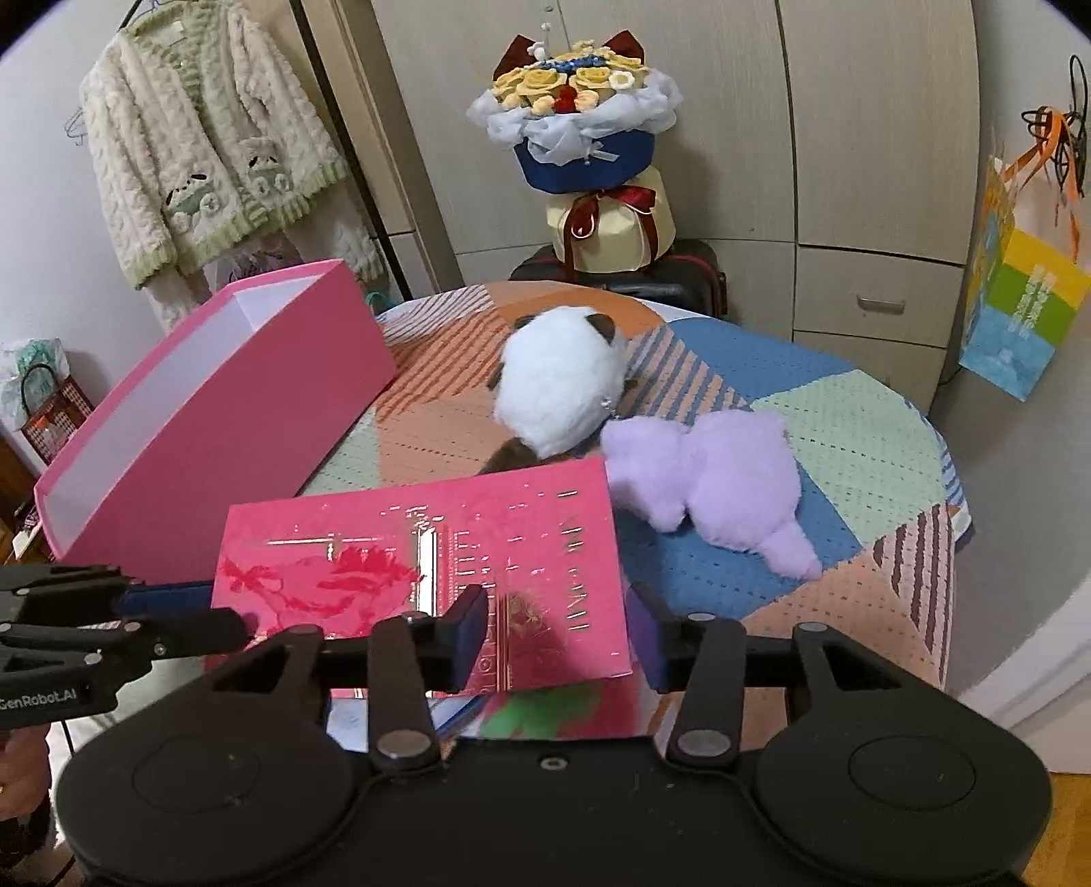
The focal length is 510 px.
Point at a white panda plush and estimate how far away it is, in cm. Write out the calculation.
Location: (558, 380)
Opposite edges: (508, 427), (610, 319)
Span in pixels = sqrt((610 - 508)**2 + (427 - 319)**2) = 149 px
Physical span ~ 8.2 cm
Distance = focal length * physical span / span in pixels = 510 * 8.2 / 149 = 28.1 cm
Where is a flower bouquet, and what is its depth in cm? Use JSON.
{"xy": [581, 115], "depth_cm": 50.2}
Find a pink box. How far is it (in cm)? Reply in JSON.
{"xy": [232, 411], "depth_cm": 27.2}
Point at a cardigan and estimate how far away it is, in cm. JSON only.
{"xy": [210, 142], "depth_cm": 69.7}
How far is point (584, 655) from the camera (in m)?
0.145
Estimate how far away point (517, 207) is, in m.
0.896
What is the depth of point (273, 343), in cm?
29.0
